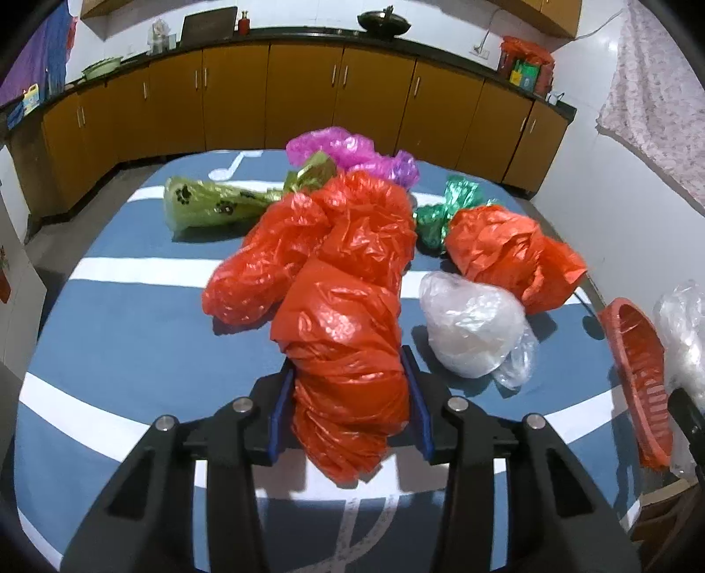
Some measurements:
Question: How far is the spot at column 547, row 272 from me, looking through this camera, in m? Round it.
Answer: 0.16

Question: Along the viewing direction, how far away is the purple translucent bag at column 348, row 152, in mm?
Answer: 245

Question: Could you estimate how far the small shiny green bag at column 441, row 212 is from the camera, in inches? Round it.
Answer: 9

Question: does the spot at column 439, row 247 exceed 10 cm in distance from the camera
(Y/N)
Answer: Y

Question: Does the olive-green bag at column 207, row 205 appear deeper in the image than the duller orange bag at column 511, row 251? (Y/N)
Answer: Y

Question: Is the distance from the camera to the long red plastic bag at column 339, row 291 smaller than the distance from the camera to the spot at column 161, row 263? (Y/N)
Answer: Y

